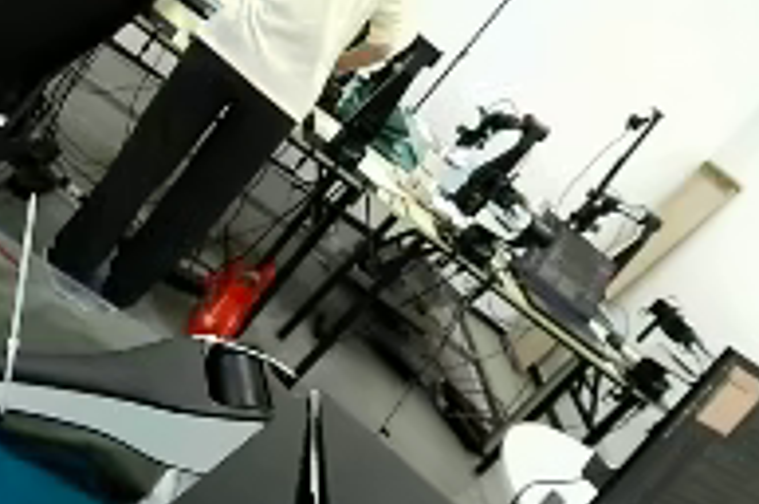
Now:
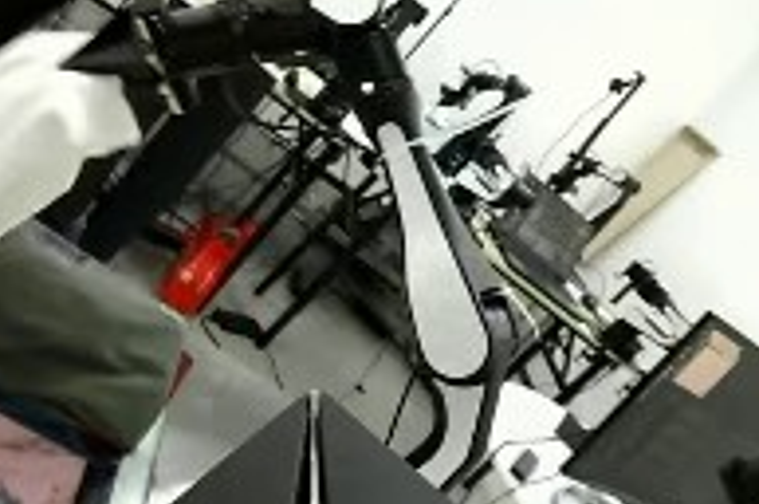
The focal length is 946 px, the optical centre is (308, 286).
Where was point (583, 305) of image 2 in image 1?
[609, 344]
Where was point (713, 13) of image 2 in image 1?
[730, 50]
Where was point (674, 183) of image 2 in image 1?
[697, 219]
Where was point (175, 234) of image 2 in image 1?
[196, 279]
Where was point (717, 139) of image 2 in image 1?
[739, 174]
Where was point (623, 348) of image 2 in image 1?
[650, 387]
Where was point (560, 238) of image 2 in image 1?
[582, 276]
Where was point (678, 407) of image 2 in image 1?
[703, 445]
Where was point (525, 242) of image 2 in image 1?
[546, 281]
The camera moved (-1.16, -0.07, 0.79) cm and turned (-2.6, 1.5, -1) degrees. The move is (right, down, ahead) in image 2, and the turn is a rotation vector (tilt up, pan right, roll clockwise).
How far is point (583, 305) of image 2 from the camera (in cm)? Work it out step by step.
In image 1: (609, 344)
Lens distortion: small
With the camera's turn undone = (609, 344) rotated by (2.6, -1.5, 1) degrees = (581, 306)
Parallax in x = 581 − 583 = -2 px, too small to triangulate
Depth by eye ≈ 311.8 cm
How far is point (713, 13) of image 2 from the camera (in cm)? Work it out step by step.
In image 1: (730, 50)
Lens distortion: small
With the camera's turn undone = (730, 50) rotated by (2.6, -1.5, 1) degrees = (710, 14)
Parallax in x = 710 − 713 = -3 px, too small to triangulate
Depth by eye ≈ 399.6 cm
